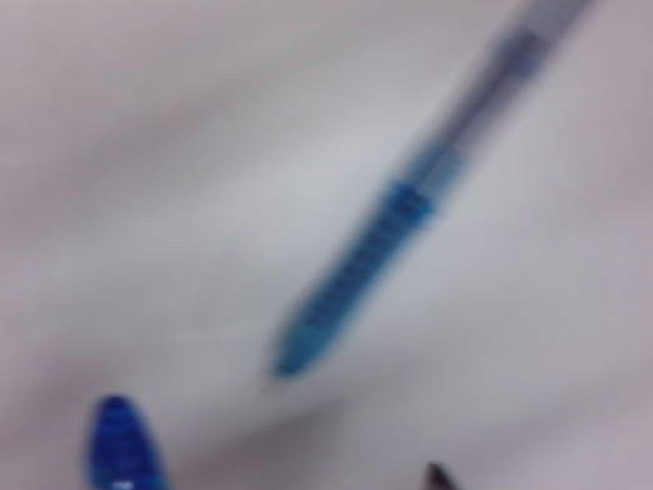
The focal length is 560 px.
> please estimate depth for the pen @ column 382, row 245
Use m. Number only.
0.122
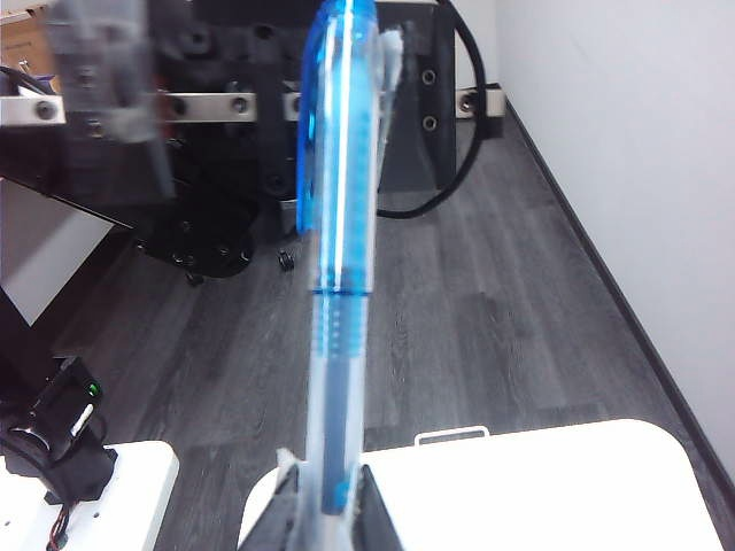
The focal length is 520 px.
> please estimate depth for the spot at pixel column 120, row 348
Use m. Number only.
1.927
